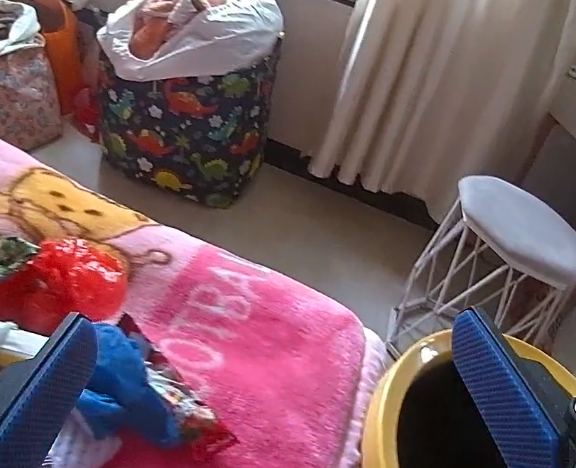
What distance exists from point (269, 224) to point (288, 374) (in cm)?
102.0

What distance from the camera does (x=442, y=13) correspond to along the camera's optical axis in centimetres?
108.3

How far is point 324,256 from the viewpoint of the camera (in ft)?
4.21

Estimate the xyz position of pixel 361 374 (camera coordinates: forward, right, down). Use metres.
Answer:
(0.354, 0.062, 0.119)

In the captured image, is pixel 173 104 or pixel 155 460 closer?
pixel 155 460

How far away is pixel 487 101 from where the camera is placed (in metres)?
1.17

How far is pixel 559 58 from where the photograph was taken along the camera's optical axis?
1.06m

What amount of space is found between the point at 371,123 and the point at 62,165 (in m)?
0.97

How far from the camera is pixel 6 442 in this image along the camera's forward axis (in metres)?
0.06

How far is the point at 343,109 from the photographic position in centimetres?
125.7

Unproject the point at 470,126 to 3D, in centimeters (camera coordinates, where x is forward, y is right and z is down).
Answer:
(125.0, 57.1, -32.4)

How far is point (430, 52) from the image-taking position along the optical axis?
1.16 metres

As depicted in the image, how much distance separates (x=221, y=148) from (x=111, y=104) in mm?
347

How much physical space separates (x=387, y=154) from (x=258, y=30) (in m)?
0.57

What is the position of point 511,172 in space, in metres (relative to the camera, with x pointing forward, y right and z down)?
(1.313, 0.745, -0.193)

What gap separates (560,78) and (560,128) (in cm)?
17.4

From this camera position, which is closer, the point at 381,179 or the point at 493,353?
the point at 493,353

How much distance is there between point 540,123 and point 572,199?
0.33 metres

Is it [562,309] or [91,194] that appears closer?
[91,194]

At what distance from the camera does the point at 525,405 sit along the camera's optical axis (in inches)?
3.01

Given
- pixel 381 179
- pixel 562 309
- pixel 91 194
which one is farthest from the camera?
pixel 381 179

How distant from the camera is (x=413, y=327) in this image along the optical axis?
112.5 cm

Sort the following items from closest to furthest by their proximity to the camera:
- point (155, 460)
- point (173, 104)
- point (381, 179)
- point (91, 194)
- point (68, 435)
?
point (68, 435)
point (155, 460)
point (91, 194)
point (173, 104)
point (381, 179)
